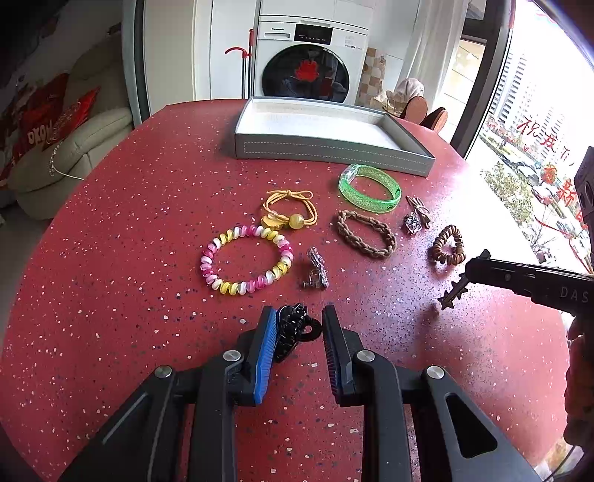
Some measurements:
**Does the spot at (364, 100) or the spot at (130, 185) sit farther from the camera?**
The spot at (364, 100), I'd say.

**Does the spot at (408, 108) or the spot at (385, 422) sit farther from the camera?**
The spot at (408, 108), I'd say.

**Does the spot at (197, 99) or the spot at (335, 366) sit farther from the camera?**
The spot at (197, 99), I'd say.

